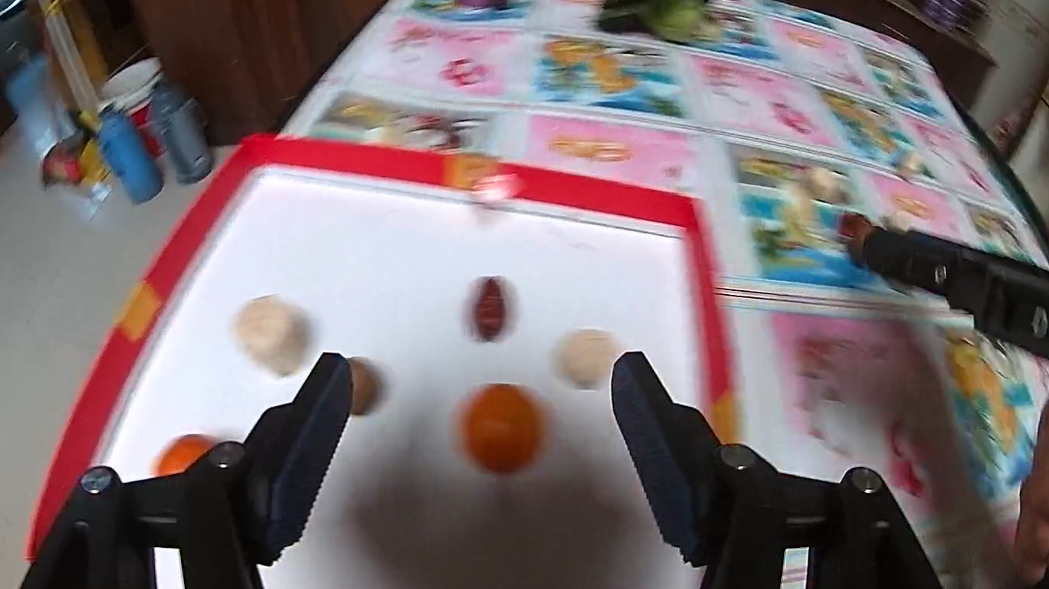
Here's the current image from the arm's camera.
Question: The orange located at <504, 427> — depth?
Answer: 0.149 m

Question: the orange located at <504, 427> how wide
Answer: 0.028 m

